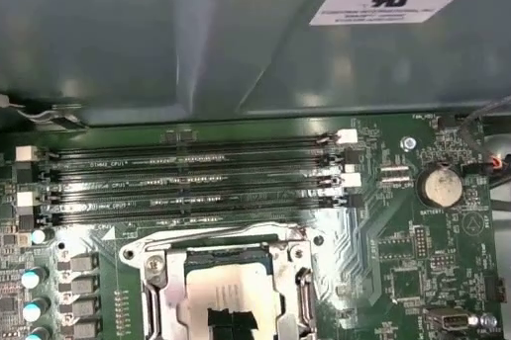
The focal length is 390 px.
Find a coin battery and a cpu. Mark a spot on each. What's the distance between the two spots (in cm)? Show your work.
Coin battery: at (438, 186), depth ≈ 20.0 cm
Cpu: at (224, 288), depth ≈ 18.7 cm
Gap across the image ≈ 12.1 cm
Depth gap = 20.0 - 18.7 = 1.3 cm
Straight-line distance = sqrt(gap across the image^2 + depth gap^2) = sqrt(12.1^2 + 1.3^2) = 12.2 cm
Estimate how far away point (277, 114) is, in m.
0.197
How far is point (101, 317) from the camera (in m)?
0.190
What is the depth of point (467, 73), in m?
0.150
